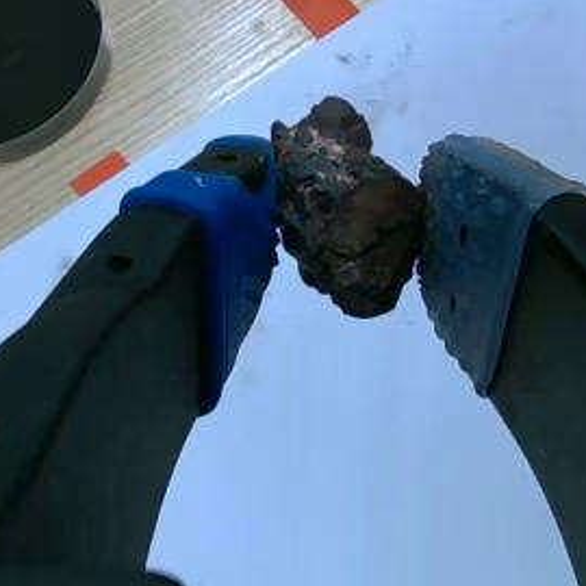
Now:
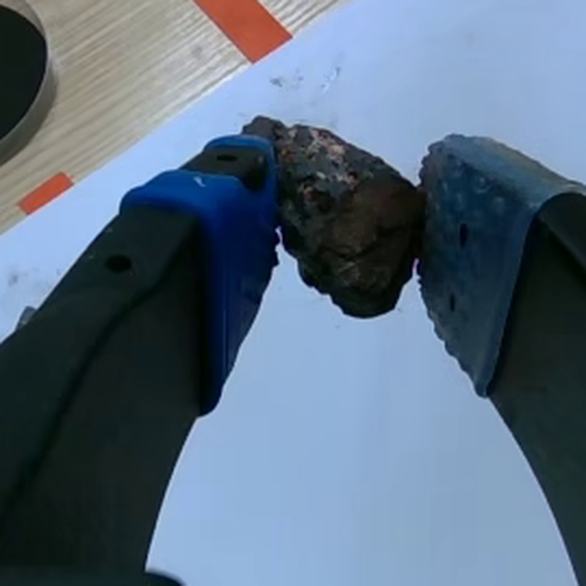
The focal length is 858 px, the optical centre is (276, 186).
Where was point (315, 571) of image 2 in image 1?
[388, 584]
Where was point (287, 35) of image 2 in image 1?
[354, 10]
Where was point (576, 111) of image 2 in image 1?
out of view
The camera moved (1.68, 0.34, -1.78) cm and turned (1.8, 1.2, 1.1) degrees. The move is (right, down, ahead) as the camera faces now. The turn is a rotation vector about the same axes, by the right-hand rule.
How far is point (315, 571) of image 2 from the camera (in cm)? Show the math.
Match in image 1: (388, 584)
Lens distortion: small
Without the rotation = (388, 584) rotated by (-1.8, -1.2, -1.1) degrees = (379, 614)
Disparity in x = 379 − 315 = 64 px
Pixels from centre = 379 − 276 = 103 px
Depth = (focal length × move right − pixels from centre × move ahead) / disparity = (858 × 1.68 − 103 × (-1.78)) / 64 = (1441.44 − (-183.34)) / 64 = 1624.78 / 64 = 25.4 cm
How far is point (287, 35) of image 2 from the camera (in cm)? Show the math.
Match in image 1: (354, 10)
Lens distortion: small
Without the rotation = (354, 10) rotated by (-1.8, -1.2, -1.1) degrees = (332, 37)
Disparity in x = 332 − 287 = 45 px
Pixels from centre = 332 − 276 = 56 px
Depth = (focal length × move right − pixels from centre × move ahead) / disparity = (858 × 1.68 − 56 × (-1.78)) / 45 = (1441.44 − (-99.68)) / 45 = 1541.12 / 45 = 34.2 cm
